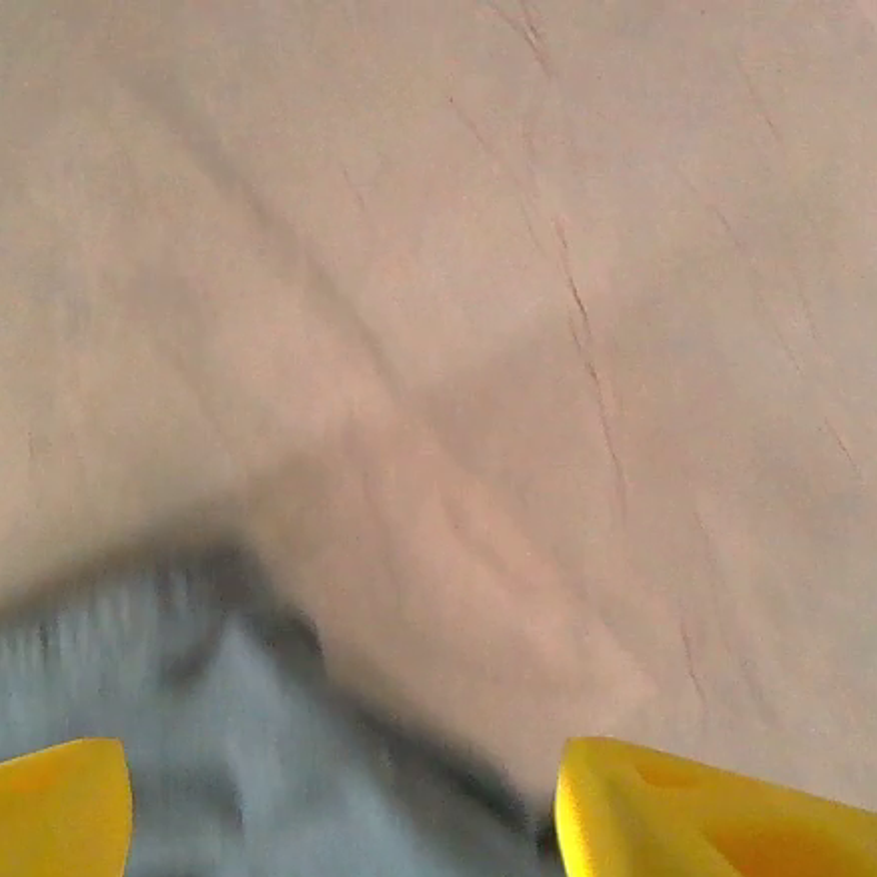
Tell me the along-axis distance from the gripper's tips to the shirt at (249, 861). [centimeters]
6.0
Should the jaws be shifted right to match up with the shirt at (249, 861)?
No
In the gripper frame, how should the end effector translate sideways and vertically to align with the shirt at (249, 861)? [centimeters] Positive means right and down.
-2.2, 9.1
